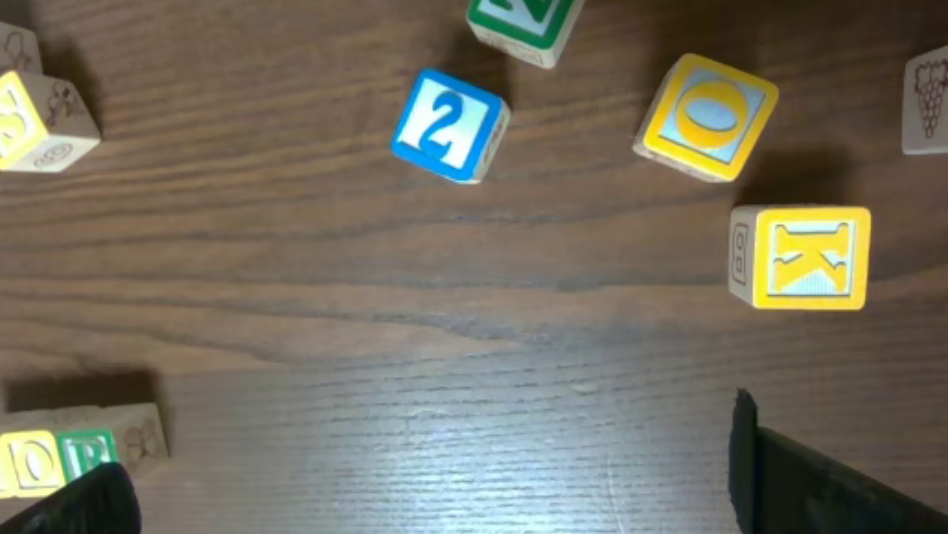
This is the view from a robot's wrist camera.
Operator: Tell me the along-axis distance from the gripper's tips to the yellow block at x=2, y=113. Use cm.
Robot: 16.8 cm
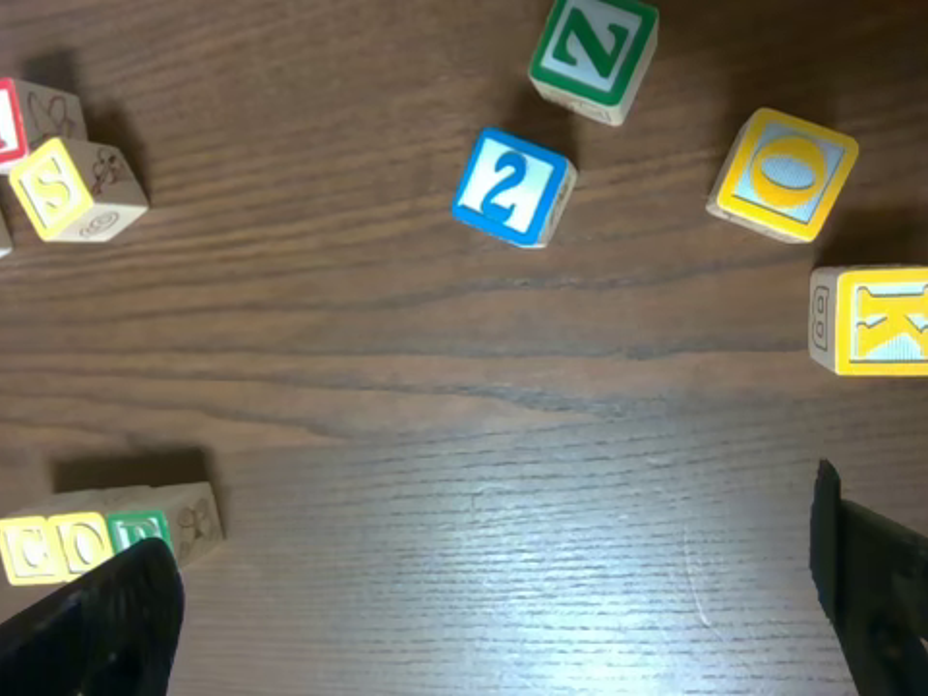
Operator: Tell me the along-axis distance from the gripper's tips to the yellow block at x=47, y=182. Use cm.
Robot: 16.7 cm
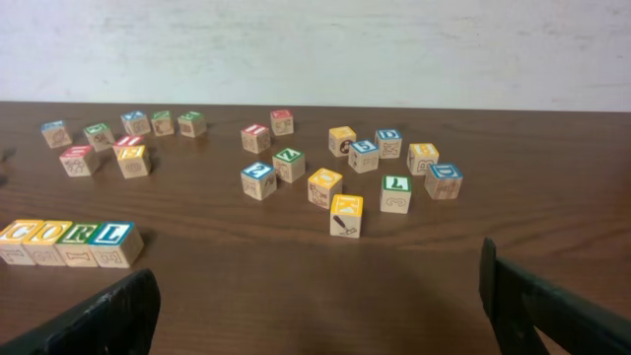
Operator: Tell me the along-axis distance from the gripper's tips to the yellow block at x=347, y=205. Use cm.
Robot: 20.5 cm
